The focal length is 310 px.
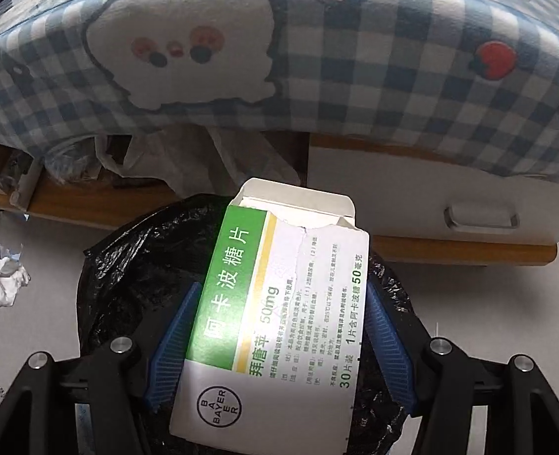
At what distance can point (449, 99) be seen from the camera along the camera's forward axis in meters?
0.125

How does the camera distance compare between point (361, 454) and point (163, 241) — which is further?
point (163, 241)

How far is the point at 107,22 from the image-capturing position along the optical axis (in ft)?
0.344

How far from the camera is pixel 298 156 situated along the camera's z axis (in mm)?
285

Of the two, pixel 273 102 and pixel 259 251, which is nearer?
pixel 259 251

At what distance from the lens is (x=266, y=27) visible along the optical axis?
0.353ft

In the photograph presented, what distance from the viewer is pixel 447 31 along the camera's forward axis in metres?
0.093

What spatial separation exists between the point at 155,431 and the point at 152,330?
0.755 feet

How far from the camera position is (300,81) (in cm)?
13.3

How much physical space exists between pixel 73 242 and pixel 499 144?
2.283 feet

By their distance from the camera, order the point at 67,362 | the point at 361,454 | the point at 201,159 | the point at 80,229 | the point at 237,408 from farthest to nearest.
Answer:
the point at 80,229, the point at 201,159, the point at 361,454, the point at 237,408, the point at 67,362

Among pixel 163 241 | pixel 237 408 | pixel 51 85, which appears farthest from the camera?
pixel 163 241

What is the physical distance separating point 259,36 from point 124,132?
0.131 meters

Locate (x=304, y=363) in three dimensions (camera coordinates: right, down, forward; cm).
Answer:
(0.8, 4.6, 9.6)

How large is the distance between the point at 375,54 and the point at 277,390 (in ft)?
0.446

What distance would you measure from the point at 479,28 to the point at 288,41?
0.085 m

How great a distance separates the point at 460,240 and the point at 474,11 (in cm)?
32.1

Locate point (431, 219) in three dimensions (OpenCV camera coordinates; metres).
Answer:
(0.168, -0.007, 0.308)

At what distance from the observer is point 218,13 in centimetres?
10.3

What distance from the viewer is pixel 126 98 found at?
154mm

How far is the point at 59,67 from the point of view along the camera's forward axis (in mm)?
127

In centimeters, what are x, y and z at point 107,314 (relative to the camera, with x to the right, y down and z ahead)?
(-15.4, 8.0, 23.7)

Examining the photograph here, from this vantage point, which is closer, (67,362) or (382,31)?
(67,362)
